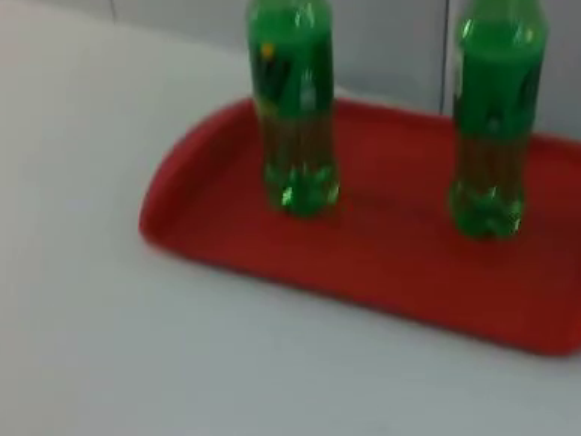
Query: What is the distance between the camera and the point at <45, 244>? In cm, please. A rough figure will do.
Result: approximately 72 centimeters
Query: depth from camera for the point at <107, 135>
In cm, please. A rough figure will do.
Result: approximately 85 centimeters
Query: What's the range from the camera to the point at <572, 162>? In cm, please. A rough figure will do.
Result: approximately 77 centimeters
